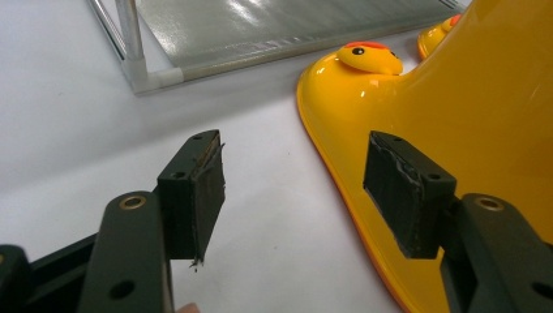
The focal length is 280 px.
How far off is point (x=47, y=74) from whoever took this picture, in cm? Close to 18.9 cm.
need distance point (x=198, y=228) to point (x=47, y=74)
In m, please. About 0.188 m.
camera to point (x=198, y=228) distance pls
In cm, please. About 7.9 cm from the camera.
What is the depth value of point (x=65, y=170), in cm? Somewhere near 15.4 cm.
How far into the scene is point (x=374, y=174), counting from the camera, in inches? Maybe 3.9 in.
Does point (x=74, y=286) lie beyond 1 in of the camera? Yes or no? yes
